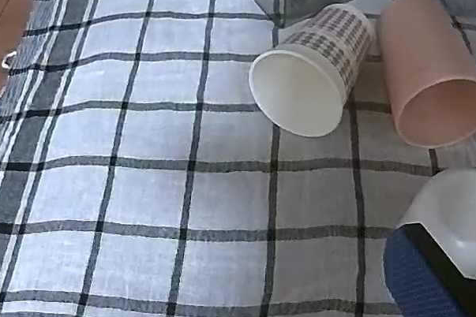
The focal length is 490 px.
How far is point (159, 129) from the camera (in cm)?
37.4
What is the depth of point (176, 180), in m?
0.343
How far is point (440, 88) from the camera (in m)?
0.334
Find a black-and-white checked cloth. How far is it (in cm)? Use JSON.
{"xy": [184, 254], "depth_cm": 30.6}
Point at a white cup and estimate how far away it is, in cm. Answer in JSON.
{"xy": [460, 204], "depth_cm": 23.2}
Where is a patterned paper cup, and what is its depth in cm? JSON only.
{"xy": [302, 80], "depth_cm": 32.1}
